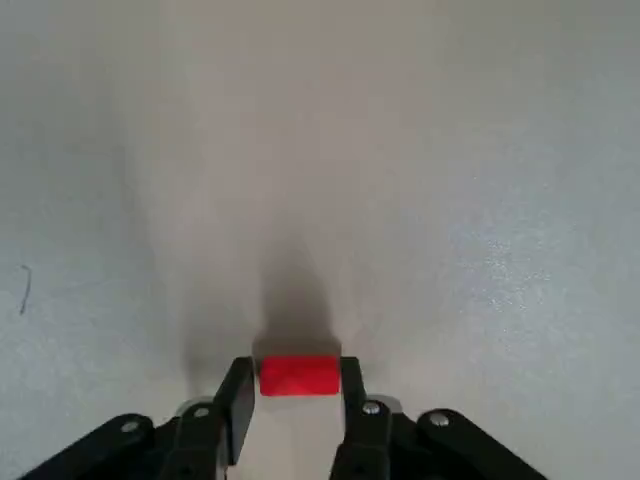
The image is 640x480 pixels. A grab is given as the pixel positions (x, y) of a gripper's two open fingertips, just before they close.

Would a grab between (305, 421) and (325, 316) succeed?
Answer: Yes

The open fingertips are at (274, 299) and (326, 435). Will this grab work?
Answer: Yes

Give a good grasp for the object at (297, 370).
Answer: [[300, 330], [300, 407]]

